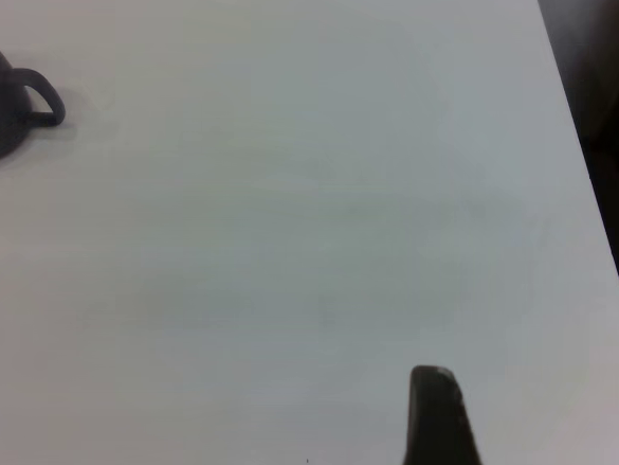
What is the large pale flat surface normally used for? Putting things on
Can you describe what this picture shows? A mostly bare, pale tabletop seen from above, with part of a dark object with a loop handle at the left edge and a dark gripper finger poking in at the bottom.
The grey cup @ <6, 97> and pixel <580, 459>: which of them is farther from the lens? the grey cup @ <6, 97>
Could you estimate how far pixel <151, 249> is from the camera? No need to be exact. 521 millimeters
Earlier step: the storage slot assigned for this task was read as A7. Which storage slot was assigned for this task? The assigned storage slot was A7.
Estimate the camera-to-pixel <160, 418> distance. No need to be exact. 454 millimeters
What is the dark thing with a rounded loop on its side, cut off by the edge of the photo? Probably a mug
